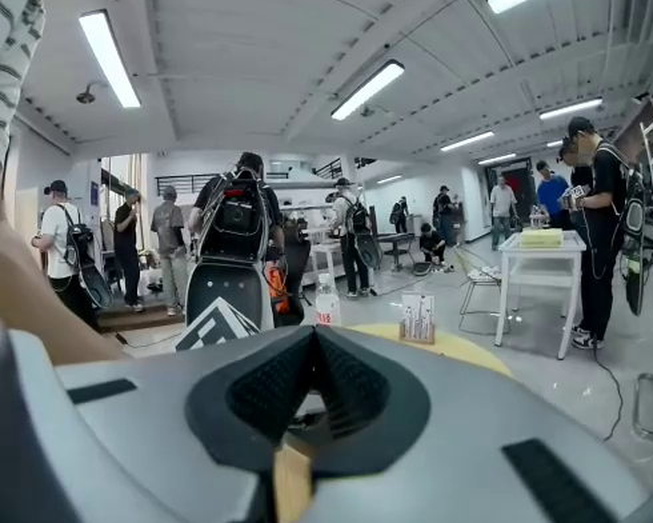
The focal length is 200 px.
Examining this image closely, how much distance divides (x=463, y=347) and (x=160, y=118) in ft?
11.43

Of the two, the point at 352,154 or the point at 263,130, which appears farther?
the point at 352,154

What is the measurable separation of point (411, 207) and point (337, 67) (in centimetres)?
365.3

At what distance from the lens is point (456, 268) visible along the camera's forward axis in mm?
3301

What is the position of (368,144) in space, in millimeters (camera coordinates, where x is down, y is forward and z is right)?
(-2586, 3986, 970)

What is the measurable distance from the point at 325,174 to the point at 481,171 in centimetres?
428.4

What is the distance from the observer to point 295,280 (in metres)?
1.49

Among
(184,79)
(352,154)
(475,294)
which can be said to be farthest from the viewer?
(352,154)

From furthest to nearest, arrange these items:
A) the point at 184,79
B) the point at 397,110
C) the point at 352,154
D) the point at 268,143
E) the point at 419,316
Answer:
1. the point at 352,154
2. the point at 268,143
3. the point at 397,110
4. the point at 184,79
5. the point at 419,316

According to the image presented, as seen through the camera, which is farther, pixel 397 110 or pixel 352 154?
pixel 352 154

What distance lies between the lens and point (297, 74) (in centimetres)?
170.3

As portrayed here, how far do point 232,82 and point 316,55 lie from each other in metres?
1.03

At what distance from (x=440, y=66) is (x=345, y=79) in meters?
1.28

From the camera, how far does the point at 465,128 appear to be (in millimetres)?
3339

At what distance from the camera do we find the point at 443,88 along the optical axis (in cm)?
204.9

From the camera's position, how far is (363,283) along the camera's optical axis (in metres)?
2.71

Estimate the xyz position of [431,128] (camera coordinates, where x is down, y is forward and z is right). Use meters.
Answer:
(-2.688, 3.371, 2.234)

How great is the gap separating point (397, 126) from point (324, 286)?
404.4 cm

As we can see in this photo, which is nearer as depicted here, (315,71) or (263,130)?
(315,71)

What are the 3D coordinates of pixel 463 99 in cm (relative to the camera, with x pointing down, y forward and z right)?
(-251.8, 225.6, 227.4)

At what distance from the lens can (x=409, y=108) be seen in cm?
266.2

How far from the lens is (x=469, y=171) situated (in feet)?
13.76

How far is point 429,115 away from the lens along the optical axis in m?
2.84
